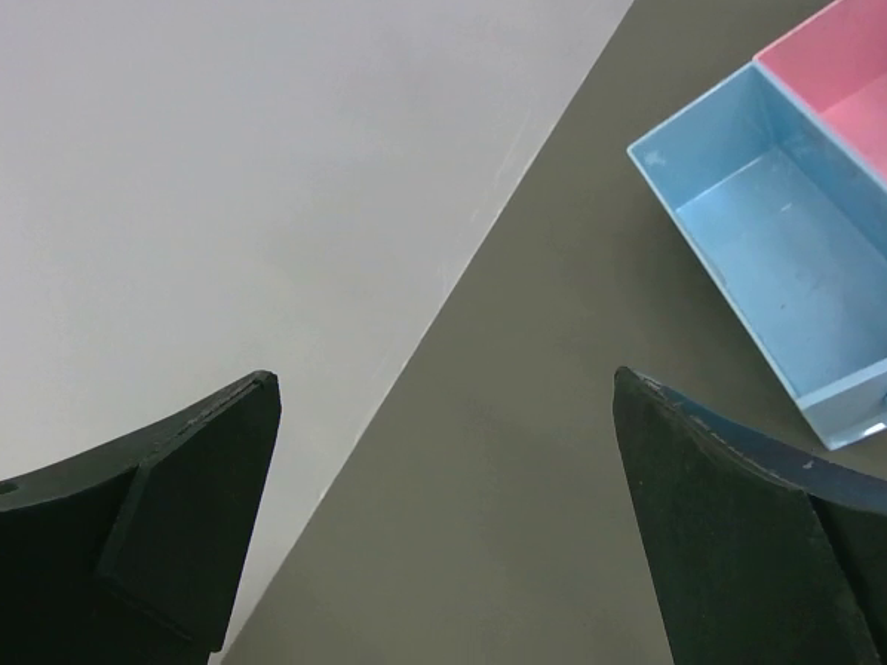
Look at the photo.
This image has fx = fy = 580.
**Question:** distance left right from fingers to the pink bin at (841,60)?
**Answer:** 21.0 cm to the right

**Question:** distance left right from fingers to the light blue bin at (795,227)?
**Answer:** 19.2 cm to the right

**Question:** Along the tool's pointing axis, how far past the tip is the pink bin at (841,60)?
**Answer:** Approximately 21.7 cm

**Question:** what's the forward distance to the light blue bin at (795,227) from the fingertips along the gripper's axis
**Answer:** Approximately 15.7 cm

